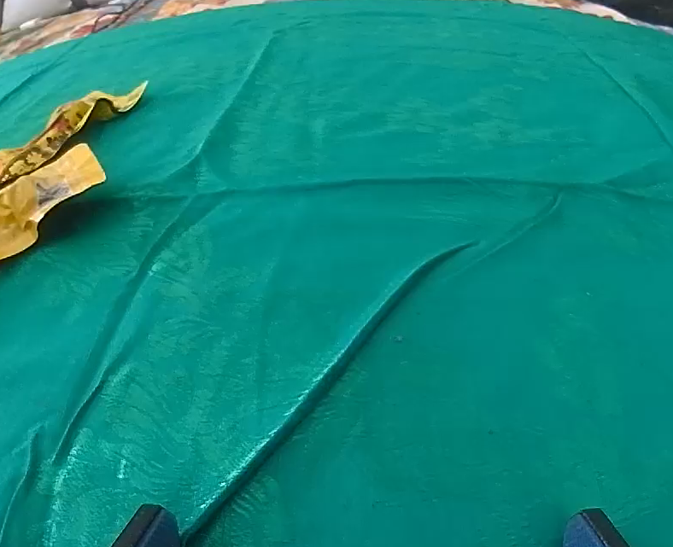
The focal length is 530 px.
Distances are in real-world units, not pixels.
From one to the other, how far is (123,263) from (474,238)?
0.425ft

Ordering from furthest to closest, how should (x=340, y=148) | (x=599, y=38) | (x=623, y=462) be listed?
(x=599, y=38)
(x=340, y=148)
(x=623, y=462)

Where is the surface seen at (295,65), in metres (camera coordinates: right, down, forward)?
(-0.028, -0.141, 0.335)

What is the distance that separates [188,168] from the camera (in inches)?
9.35

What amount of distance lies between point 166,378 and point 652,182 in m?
0.23

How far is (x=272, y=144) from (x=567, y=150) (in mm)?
141

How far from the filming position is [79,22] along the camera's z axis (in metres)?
0.96

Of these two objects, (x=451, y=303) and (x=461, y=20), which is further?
(x=461, y=20)

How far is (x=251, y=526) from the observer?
4.39 inches

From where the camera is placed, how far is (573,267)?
17.3 centimetres

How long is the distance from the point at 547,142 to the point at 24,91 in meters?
0.42

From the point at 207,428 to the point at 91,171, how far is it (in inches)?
5.59

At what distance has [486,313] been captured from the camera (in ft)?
0.52

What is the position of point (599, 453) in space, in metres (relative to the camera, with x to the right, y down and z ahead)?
(0.069, 0.045, 0.119)

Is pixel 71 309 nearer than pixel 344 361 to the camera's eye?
No

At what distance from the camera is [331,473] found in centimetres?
12.1

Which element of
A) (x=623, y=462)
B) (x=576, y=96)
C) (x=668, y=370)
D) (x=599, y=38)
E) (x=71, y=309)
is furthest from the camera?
(x=599, y=38)

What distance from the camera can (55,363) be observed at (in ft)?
0.51

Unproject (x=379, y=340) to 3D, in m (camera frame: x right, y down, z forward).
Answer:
(0.012, 0.019, 0.152)

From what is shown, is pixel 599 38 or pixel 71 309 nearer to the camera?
pixel 71 309

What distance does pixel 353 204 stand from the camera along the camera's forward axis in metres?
0.20

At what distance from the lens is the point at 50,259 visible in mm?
196

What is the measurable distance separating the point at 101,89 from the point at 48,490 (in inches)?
12.56
